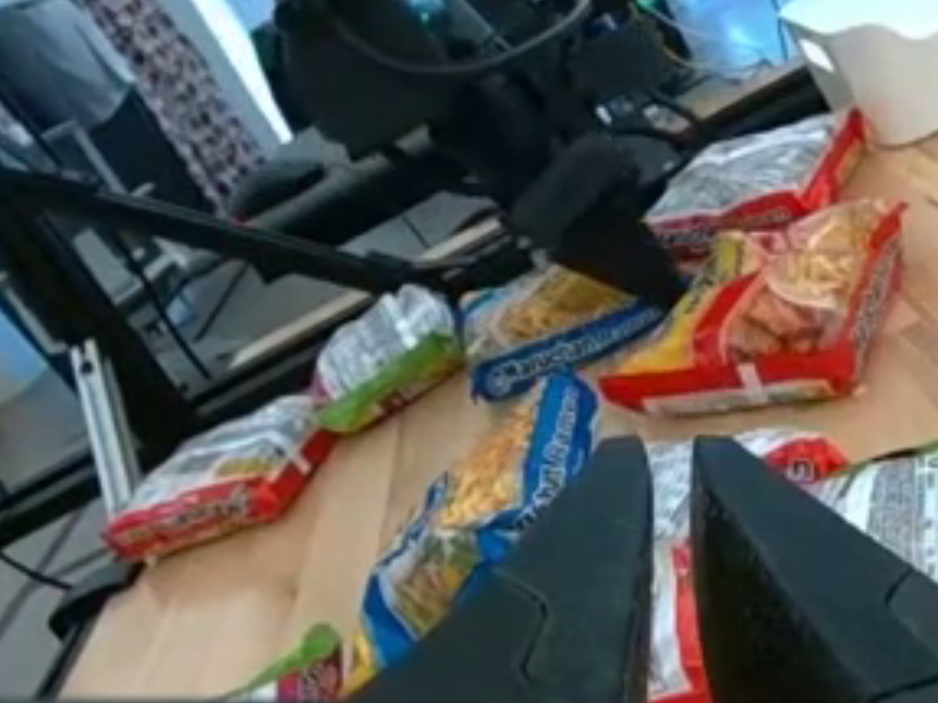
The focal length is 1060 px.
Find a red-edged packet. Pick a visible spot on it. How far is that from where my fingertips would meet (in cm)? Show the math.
Where the fingertips would meet: at (680, 475), depth ≈ 10.9 cm
Red-edged packet: at (227, 485), depth ≈ 59.5 cm
Forward = object depth − fingertip depth = 59.5 − 10.9 = 48.6 cm
Right of the fingertips ≈ -20.7 cm
Down from the fingertips ≈ 8.9 cm
Straight-line distance = √(forward² + right² + down²) = √(48.6² + (-20.7)² + 8.9²) = 53.6 cm
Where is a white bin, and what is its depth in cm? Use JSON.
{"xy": [923, 40], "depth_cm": 58.3}
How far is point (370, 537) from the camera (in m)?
0.524
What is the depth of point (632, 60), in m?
0.511
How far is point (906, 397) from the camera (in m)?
0.411
